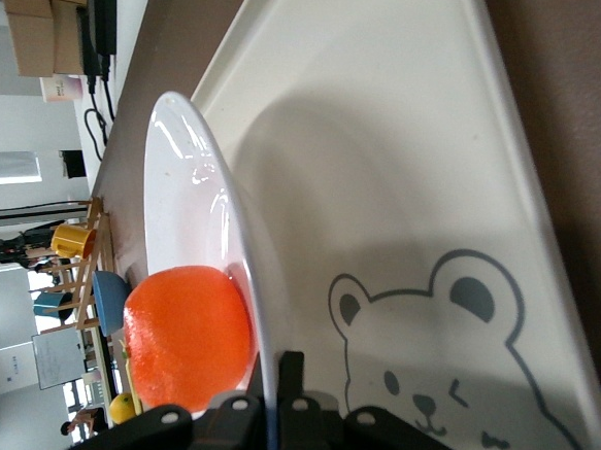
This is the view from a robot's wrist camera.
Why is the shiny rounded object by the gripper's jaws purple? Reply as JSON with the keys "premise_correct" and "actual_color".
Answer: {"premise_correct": false, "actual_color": "orange"}
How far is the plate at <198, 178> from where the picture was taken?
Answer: 22.5cm
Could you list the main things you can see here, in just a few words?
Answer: White dish, orange object, tray, black gripper, blue bowl
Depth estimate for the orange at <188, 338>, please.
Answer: 16.8cm
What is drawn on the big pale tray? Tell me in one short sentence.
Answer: A winking cartoon bear is drawn on it in grey.
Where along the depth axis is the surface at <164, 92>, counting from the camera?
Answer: 39.9cm
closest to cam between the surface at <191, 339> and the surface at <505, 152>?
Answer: the surface at <505, 152>
